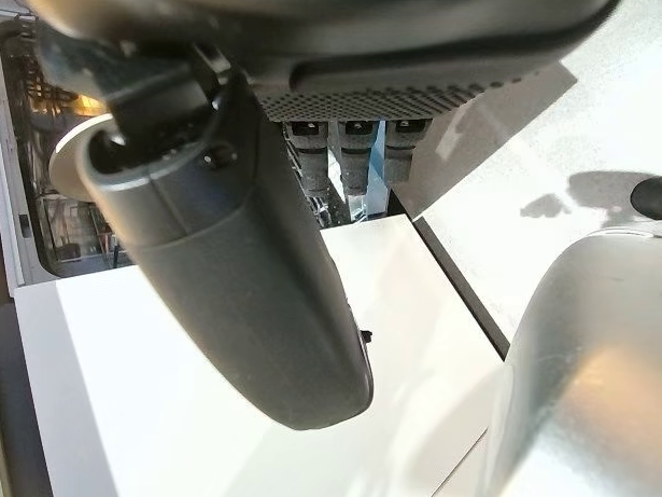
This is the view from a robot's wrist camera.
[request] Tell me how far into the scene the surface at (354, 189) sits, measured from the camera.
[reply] 19.2 centimetres
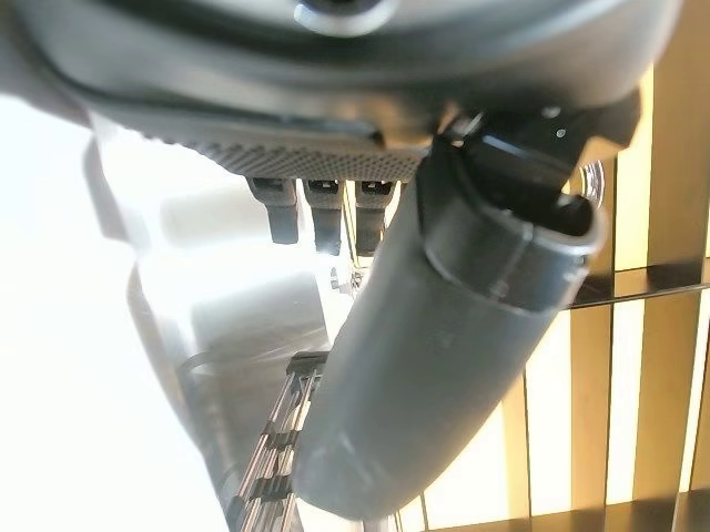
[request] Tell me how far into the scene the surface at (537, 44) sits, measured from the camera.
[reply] 4.2 centimetres
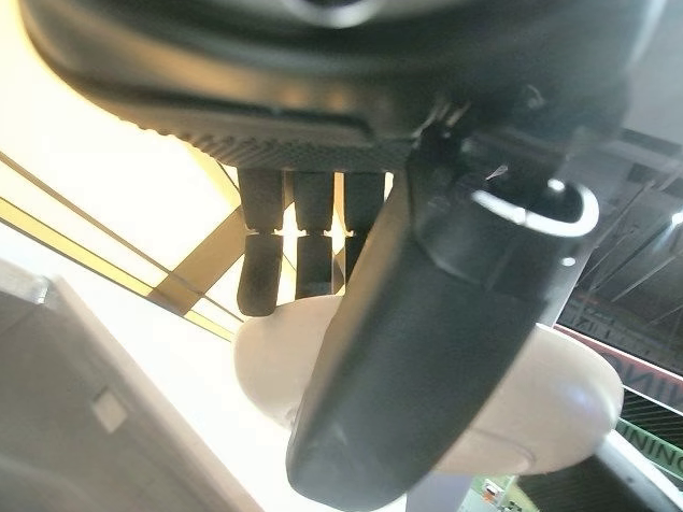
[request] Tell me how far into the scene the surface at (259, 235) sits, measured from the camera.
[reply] 12.6 centimetres
